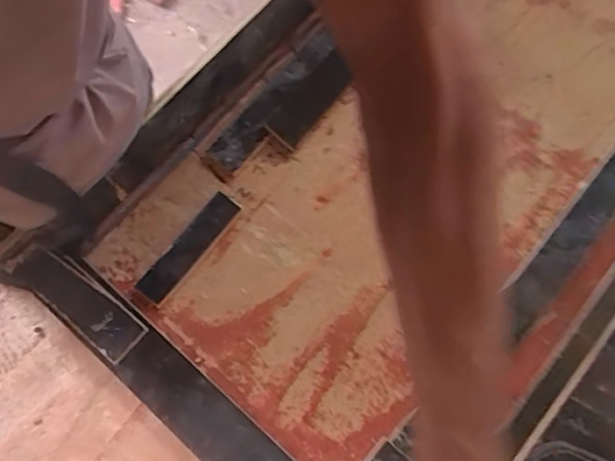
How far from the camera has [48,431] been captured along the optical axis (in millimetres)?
705

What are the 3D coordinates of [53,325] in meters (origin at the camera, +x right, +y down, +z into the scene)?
(-0.368, 0.138, 0.751)

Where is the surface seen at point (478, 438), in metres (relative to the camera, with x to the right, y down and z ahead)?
(0.089, 0.108, 0.268)

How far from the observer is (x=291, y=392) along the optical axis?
731 mm

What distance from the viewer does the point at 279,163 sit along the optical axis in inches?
32.32

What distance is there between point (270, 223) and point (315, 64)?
0.271 meters

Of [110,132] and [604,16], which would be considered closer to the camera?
[110,132]

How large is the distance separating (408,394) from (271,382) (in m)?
0.194

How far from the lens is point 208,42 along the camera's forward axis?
1637 mm

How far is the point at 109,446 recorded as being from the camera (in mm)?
704

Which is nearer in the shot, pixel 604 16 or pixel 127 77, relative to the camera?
pixel 127 77

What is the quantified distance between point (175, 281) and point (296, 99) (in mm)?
354

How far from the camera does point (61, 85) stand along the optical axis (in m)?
0.367

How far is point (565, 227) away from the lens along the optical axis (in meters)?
0.778

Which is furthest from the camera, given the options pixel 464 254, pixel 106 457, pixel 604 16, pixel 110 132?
pixel 604 16

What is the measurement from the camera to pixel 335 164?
2.726 feet

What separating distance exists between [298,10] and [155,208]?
1.255 feet

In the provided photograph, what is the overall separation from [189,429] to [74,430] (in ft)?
0.523

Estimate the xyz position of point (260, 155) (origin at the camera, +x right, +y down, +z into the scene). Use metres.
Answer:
(-0.074, -0.119, 0.824)

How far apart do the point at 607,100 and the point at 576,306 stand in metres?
0.366

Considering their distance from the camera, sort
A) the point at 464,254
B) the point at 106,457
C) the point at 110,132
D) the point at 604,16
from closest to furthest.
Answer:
1. the point at 464,254
2. the point at 110,132
3. the point at 106,457
4. the point at 604,16

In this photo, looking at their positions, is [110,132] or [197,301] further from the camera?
[197,301]

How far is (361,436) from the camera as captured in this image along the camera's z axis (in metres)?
0.715
